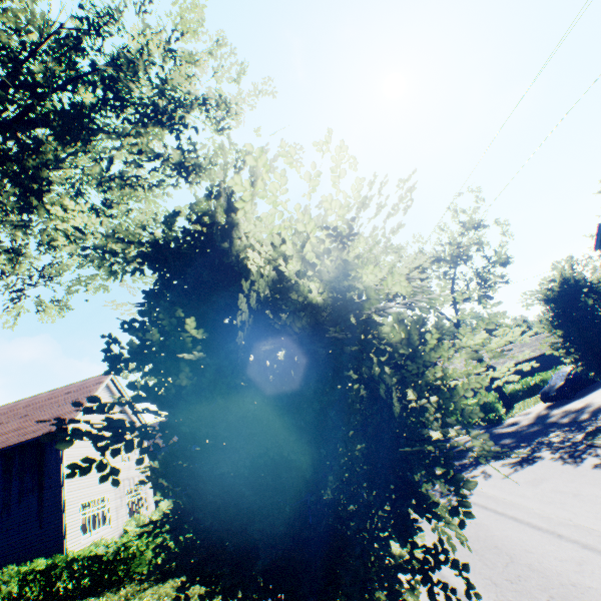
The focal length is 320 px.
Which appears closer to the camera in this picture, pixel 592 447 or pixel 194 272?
pixel 194 272

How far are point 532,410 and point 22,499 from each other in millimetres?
32206

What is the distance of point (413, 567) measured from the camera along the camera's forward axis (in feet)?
5.75

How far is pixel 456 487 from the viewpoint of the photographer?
7.12ft

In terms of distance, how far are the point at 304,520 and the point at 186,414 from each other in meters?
1.27

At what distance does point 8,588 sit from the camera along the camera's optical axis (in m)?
13.1

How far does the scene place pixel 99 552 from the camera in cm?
1304

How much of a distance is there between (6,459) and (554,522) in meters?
25.6

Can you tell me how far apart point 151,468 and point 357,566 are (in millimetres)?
2503

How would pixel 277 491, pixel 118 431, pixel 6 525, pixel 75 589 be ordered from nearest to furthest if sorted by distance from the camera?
pixel 277 491 → pixel 118 431 → pixel 75 589 → pixel 6 525

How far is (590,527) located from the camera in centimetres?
685

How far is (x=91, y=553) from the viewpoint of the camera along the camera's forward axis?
1307 centimetres

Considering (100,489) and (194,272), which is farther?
(100,489)

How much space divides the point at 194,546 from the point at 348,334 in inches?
83.7

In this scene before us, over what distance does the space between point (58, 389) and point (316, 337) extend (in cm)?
2977

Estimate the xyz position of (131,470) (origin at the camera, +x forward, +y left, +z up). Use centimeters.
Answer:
(2446, 1290, -1299)

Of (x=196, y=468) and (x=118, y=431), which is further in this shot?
(x=118, y=431)

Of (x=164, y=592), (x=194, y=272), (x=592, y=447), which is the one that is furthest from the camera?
(x=592, y=447)

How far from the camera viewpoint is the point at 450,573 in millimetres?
7020

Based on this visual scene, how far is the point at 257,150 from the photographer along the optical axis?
2.05m

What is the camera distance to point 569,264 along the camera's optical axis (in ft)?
38.0

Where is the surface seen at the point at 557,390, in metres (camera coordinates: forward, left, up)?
(20.88, -16.92, -5.91)

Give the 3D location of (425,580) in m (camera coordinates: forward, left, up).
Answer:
(1.70, -0.67, -1.51)
